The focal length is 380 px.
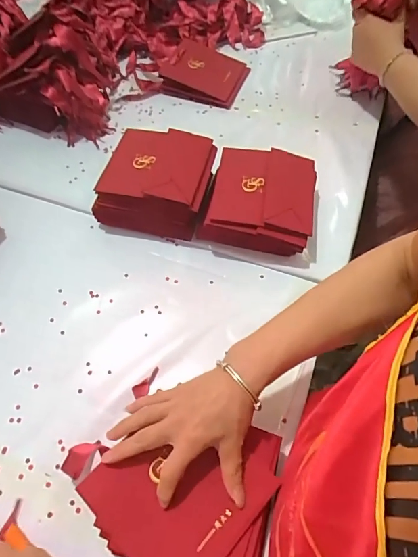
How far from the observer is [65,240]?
568 mm

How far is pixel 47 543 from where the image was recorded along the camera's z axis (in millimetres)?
376

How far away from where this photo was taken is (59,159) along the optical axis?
64.4cm

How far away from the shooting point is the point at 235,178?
613 mm

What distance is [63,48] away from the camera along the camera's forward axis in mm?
628

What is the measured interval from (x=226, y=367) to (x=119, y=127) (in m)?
0.523

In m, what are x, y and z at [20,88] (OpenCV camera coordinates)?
(-0.307, -0.309, 0.616)

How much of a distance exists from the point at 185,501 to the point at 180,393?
97 millimetres

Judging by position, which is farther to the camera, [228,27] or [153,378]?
[228,27]

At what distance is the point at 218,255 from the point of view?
0.551 m

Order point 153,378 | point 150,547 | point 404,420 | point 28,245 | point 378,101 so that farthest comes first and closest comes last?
point 378,101
point 28,245
point 153,378
point 150,547
point 404,420

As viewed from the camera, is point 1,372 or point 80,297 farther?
point 80,297

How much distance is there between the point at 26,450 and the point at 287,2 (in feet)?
3.381

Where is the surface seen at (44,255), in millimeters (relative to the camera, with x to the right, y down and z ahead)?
(-240, -34, 554)

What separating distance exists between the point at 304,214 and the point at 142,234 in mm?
237

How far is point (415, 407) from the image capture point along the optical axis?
6.69 inches

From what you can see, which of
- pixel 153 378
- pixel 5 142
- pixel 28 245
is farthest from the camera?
pixel 5 142

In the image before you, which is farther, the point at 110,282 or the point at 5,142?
the point at 5,142

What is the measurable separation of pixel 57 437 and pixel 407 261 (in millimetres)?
407

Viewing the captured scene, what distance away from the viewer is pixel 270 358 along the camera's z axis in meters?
0.345

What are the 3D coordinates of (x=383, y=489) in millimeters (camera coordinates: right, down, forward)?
(77, 93, 167)

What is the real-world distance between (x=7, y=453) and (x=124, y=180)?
0.360 metres

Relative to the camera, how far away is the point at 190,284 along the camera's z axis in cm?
53.0
